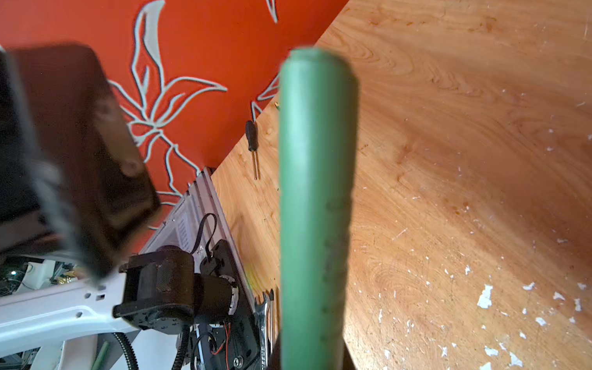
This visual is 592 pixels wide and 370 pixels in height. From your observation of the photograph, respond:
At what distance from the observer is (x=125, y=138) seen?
0.108 m

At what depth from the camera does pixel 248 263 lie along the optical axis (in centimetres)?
42.8

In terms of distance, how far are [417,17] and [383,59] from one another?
0.075 metres

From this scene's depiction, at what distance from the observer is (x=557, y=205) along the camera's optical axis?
21.5 centimetres

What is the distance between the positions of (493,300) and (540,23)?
0.286 m

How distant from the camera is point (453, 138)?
0.292 meters

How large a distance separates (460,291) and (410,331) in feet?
0.195

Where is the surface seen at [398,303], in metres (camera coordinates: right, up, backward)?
(0.107, -0.116, -0.266)

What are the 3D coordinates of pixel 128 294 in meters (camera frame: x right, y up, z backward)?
(-0.189, -0.116, -0.308)

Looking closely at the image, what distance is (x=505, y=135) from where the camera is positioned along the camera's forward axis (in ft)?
0.851

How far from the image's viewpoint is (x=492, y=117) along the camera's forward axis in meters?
0.273

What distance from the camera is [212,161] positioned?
639mm

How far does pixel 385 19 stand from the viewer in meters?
0.435

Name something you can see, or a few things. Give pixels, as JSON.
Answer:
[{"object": "green pen", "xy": [317, 202]}]

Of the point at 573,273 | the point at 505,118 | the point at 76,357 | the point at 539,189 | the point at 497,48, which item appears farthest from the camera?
the point at 76,357

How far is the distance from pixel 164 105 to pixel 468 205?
20.93 inches

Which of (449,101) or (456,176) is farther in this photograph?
(449,101)

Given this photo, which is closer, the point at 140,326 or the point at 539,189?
the point at 539,189
